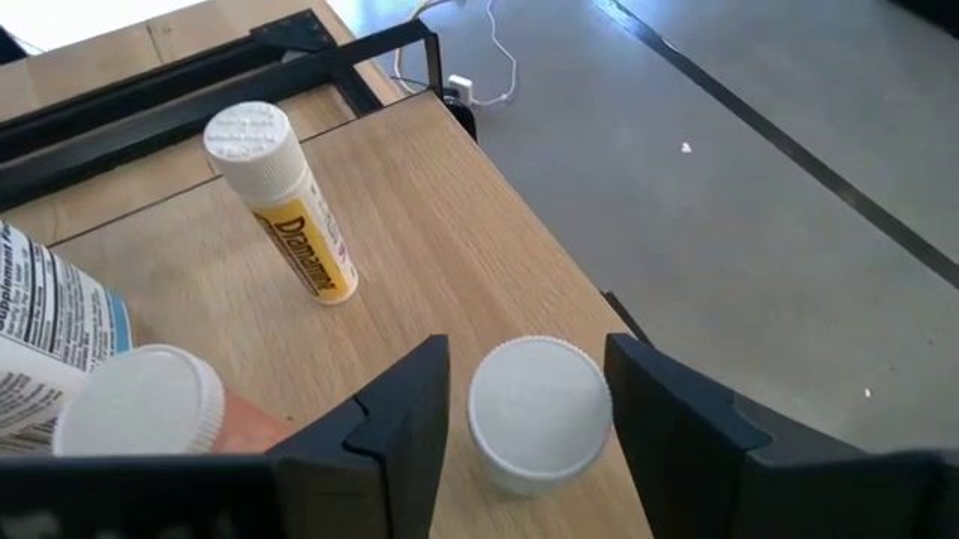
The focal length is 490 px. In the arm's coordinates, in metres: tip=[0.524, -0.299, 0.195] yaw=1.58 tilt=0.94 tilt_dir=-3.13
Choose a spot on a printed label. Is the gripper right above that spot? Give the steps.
Printed label: pixel (66, 312)
Going straight down, the gripper lands at: (536, 353)
Error right in the image ≈ -0.125 m
Error up in the image ≈ 0.017 m
Image right, in the arm's axes = (cos(yaw), sin(yaw)) = (cos(1.58), sin(1.58)) = (-0.009, 1.000)
Image up, in the arm's axes = (-sin(yaw), cos(yaw)) = (-1.000, -0.009)
Move = error right × image right + error up × image up = -0.125 × (-0.009, 1.000) + 0.017 × (-1.000, -0.009) = (-0.016, -0.125) m
Goal = tip + move = (0.524, -0.299) + (-0.016, -0.125) = (0.508, -0.424) m
Distance to move = √((-0.016)² + (-0.125)²) = 0.126 m
Lined up (within 0.02 m)? 0.126 ≥ 0.02, so no
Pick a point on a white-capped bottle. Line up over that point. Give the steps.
White-capped bottle: pixel (535, 410)
Going straight down, the gripper lands at: (536, 353)
Error right in the image ≈ -0.002 m
Error up in the image ≈ -0.018 m
Image right, in the arm's axes = (cos(yaw), sin(yaw)) = (cos(1.58), sin(1.58)) = (-0.009, 1.000)
Image up, in the arm's axes = (-sin(yaw), cos(yaw)) = (-1.000, -0.009)
Move = error right × image right + error up × image up = -0.002 × (-0.009, 1.000) + (-0.018) × (-1.000, -0.009) = (0.018, -0.002) m
Goal = tip + move = (0.524, -0.299) + (0.018, -0.002) = (0.542, -0.301) m
Distance to move = √(0.018² + (-0.002)²) = 0.018 m
Already lined up (within 0.02 m)? 0.018 < 0.02, so yes
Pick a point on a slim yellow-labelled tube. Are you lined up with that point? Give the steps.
Slim yellow-labelled tube: pixel (285, 202)
Going straight down, the gripper lands at: (536, 353)
Error right in the image ≈ -0.059 m
Error up in the image ≈ 0.032 m
Image right, in the arm's axes = (cos(yaw), sin(yaw)) = (cos(1.58), sin(1.58)) = (-0.009, 1.000)
Image up, in the arm's axes = (-sin(yaw), cos(yaw)) = (-1.000, -0.009)
Move = error right × image right + error up × image up = -0.059 × (-0.009, 1.000) + 0.032 × (-1.000, -0.009) = (-0.031, -0.059) m
Goal = tip + move = (0.524, -0.299) + (-0.031, -0.059) = (0.493, -0.358) m
Distance to move = √((-0.031)² + (-0.059)²) = 0.067 m
Lined up (within 0.02 m)? 0.067 ≥ 0.02, so no
